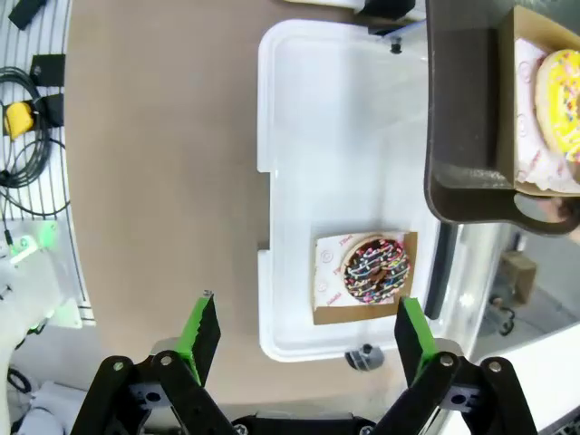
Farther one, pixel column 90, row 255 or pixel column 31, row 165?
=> pixel column 31, row 165
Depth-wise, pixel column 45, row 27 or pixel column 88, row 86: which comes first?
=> pixel column 88, row 86
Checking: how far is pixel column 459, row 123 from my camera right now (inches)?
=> roughly 7.6 in
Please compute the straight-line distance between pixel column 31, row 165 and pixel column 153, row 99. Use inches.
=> roughly 13.0 in
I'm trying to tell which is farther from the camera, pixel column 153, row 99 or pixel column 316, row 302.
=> pixel column 316, row 302
